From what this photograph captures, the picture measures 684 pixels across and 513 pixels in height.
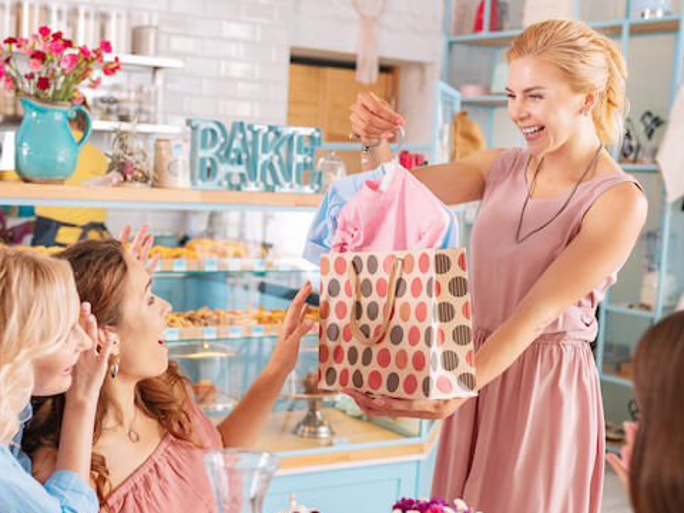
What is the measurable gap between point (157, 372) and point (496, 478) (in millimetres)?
807

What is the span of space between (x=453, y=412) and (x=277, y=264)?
1.38 meters

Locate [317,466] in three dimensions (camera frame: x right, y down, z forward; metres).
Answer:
(-0.09, 0.72, 3.45)

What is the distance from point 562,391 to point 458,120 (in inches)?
98.2

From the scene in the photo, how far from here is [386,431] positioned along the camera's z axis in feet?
12.2

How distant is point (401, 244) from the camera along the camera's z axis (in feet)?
7.38

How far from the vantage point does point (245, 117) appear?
7309mm

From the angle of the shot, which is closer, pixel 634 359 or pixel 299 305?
pixel 634 359

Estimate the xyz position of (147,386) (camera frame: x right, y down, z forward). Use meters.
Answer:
(-0.42, 0.28, 2.17)

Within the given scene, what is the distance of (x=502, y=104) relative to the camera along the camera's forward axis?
8.25 meters

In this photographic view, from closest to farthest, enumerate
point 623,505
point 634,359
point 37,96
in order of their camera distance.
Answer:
point 634,359, point 37,96, point 623,505

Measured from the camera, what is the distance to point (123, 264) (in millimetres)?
2072

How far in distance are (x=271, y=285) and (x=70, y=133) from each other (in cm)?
87

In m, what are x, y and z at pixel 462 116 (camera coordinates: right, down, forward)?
(0.55, -0.64, 4.62)

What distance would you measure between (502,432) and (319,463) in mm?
1285

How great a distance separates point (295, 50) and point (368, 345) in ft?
19.9

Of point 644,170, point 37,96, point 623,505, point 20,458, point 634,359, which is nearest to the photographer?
point 634,359

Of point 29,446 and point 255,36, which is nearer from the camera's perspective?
point 29,446

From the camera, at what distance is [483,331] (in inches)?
90.1

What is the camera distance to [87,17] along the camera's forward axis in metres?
6.51

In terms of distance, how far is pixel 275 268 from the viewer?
3510mm

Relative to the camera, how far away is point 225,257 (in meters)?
3.41

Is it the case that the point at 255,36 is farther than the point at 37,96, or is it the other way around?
the point at 255,36
